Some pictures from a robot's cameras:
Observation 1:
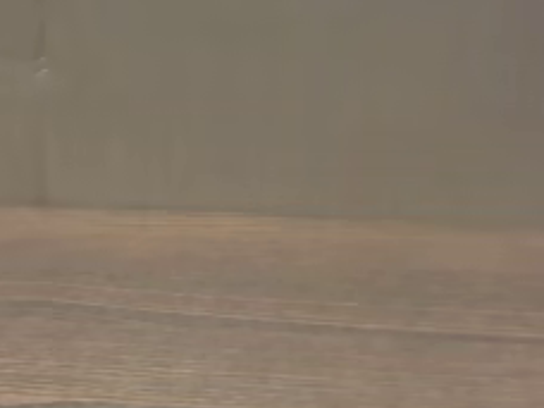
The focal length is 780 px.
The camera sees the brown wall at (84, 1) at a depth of 0.558 meters.
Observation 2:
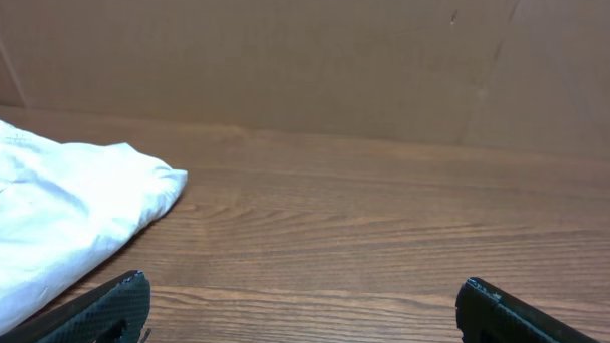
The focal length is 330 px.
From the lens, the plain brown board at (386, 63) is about 0.557 meters away.
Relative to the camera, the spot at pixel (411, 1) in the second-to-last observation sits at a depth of 0.586 meters.
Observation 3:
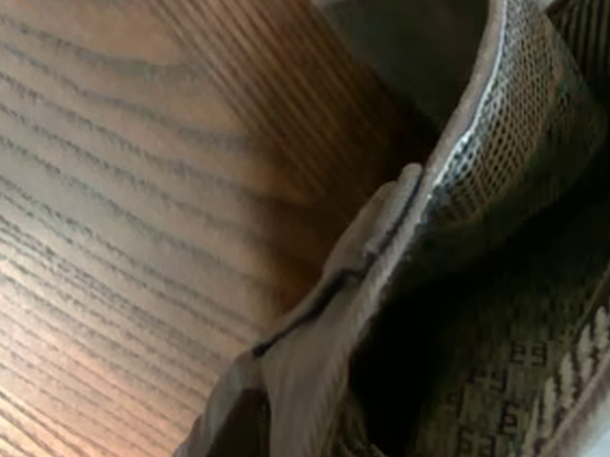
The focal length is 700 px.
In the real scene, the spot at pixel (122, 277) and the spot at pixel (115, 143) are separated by 0.046 meters, point to point.
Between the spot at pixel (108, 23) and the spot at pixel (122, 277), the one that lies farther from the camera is the spot at pixel (122, 277).
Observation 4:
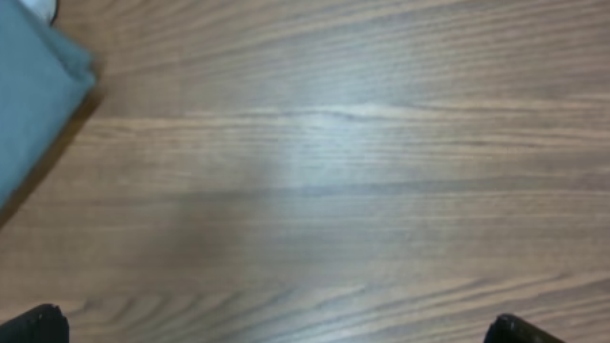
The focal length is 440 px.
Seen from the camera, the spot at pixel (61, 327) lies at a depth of 0.091 meters.
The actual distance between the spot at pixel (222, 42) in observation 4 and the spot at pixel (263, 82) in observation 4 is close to 0.051 meters.
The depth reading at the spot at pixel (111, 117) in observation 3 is 0.205 meters.
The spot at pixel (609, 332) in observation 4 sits 0.416 meters from the camera.
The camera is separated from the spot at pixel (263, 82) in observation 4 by 0.397 meters.
